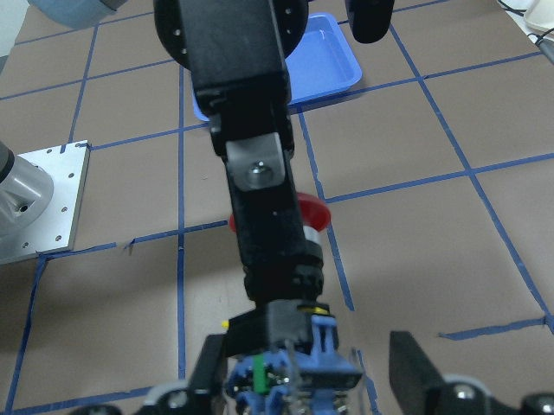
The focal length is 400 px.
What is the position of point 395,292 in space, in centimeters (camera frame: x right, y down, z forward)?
(15.9, 11.5, 54.8)

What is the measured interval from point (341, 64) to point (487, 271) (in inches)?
19.17

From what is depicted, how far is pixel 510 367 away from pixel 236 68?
476 millimetres

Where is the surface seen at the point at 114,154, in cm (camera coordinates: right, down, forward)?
(-31.8, -10.6, 78.2)

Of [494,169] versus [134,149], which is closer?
[494,169]

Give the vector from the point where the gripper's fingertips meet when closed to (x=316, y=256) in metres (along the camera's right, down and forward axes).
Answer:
(0.013, -0.027, 0.100)

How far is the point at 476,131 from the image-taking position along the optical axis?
2.237ft

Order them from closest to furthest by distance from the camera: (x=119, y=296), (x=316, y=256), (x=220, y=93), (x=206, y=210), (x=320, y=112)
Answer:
1. (x=220, y=93)
2. (x=316, y=256)
3. (x=119, y=296)
4. (x=206, y=210)
5. (x=320, y=112)

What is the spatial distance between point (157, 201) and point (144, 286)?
0.525ft

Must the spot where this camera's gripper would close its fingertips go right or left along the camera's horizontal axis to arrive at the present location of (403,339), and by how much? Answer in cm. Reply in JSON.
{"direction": "right", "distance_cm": 3.3}

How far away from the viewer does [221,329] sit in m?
0.555

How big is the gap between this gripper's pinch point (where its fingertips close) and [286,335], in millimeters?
39

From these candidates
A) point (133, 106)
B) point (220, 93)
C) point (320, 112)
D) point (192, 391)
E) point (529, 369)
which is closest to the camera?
point (192, 391)

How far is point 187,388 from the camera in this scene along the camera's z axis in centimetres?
11.8

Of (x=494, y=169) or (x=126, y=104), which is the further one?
(x=126, y=104)

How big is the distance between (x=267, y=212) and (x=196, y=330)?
366 millimetres

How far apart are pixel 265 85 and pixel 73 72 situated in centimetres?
92.6

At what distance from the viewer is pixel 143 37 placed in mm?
1004

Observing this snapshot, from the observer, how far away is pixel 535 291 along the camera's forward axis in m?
0.521

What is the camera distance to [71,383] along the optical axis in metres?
0.544

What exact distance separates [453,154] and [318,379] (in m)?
0.576

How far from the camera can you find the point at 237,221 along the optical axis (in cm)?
25.5

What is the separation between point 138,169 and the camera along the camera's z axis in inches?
29.54

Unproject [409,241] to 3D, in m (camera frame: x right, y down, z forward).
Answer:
(0.191, 0.048, 0.587)

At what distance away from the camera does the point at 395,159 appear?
676 mm

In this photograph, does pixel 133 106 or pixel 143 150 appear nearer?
pixel 143 150

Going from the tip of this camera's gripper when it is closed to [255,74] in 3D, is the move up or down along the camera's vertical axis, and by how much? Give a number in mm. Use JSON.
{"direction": "up", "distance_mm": 131}
